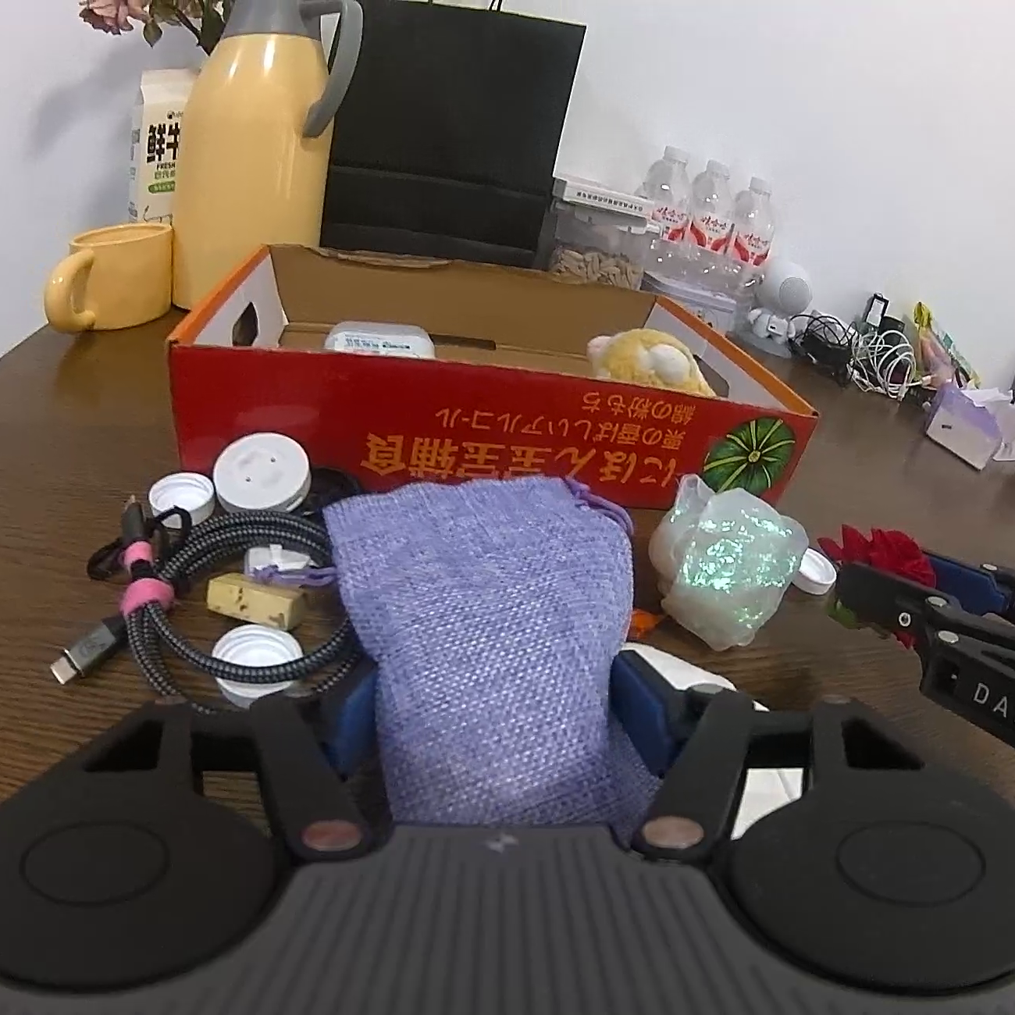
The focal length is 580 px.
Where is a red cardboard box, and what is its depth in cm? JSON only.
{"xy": [510, 400], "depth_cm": 24.8}
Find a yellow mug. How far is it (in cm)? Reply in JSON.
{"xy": [115, 276], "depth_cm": 36.3}
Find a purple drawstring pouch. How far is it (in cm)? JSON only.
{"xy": [489, 597], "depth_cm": 15.2}
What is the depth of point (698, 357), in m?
0.406
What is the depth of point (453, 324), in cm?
45.0
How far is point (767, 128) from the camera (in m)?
0.593
